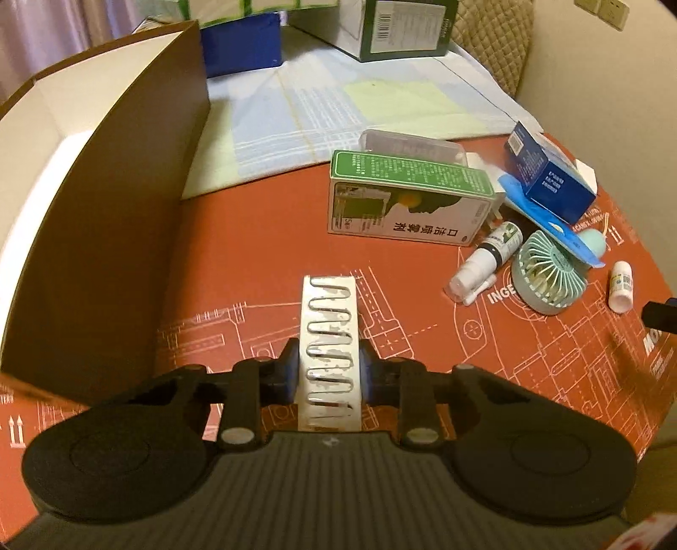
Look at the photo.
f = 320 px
For the spot at pixel (x=521, y=221) and the spot at pixel (x=252, y=88), which is farther from the camera? the spot at pixel (x=252, y=88)
Guess how far the spot at pixel (x=247, y=235) is from the lens. ~23.6 cm
Is the spot at pixel (x=287, y=135) further away from the camera than the spot at pixel (x=193, y=353)? yes
What depth would a depth sensor at the camera report for the spot at pixel (x=467, y=102)? ~37.6 cm
Find the real distance, not the image one, between the spot at pixel (x=193, y=353) and the spot at pixel (x=467, y=102). ~45.0 cm
